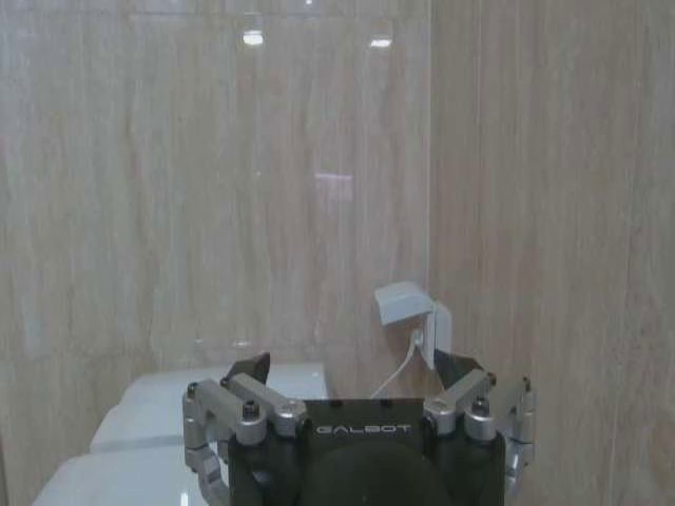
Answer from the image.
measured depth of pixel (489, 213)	530 mm
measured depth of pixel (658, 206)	261 mm
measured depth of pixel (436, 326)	672 mm
